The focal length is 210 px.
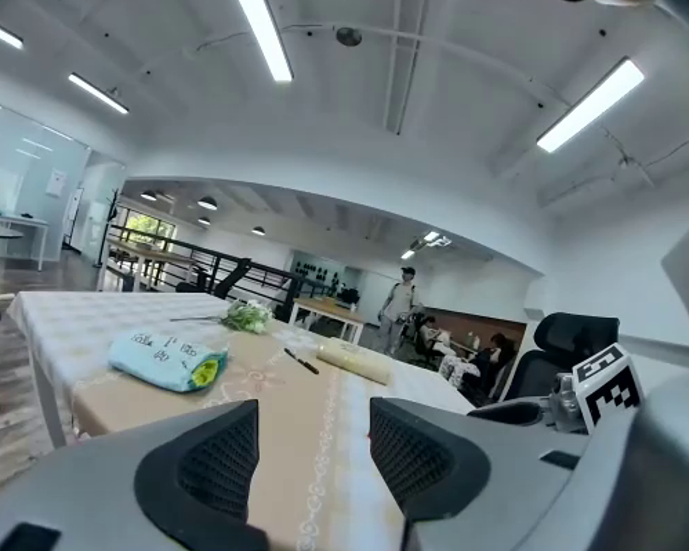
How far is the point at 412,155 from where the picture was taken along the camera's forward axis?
292.2 cm

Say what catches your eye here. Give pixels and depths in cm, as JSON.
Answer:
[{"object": "pouch", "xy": [170, 359], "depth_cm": 24.6}, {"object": "pen", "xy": [304, 363], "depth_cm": 50.7}]

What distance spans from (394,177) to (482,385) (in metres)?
3.29

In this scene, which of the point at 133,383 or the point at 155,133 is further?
the point at 155,133

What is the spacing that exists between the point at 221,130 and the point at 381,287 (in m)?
4.86

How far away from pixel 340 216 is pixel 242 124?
2922 mm

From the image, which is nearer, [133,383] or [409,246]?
[133,383]

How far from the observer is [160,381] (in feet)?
0.69

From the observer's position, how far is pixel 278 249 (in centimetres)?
515.9

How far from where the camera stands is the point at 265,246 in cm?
516.1

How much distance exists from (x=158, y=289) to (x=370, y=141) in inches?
167.25

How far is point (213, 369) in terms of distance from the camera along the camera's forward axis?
29.7cm

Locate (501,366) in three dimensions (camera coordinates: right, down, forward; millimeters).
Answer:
(2366, 1262, 2579)

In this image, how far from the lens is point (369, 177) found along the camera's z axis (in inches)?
114.79

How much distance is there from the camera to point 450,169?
2894 millimetres

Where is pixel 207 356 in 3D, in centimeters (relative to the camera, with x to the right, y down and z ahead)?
(-23.2, 13.7, 29.2)

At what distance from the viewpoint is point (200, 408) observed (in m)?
0.21

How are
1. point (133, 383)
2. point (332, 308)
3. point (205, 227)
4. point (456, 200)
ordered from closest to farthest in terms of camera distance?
point (133, 383) → point (332, 308) → point (456, 200) → point (205, 227)
